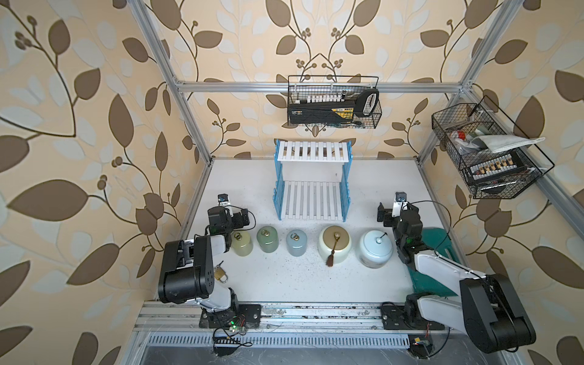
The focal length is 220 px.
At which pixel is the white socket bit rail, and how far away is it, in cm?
(311, 99), 84.5 cm
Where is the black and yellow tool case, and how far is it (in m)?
(365, 105), 0.884 m
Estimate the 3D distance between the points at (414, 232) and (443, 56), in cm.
68.8
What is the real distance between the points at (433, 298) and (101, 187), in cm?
97.2
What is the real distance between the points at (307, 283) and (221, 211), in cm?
41.0
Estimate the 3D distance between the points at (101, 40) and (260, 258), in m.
0.844
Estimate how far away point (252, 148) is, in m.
1.212
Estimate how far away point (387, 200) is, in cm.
106.6
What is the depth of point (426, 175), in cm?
122.5
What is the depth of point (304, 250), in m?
0.912
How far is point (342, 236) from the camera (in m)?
0.830
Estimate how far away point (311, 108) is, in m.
0.841
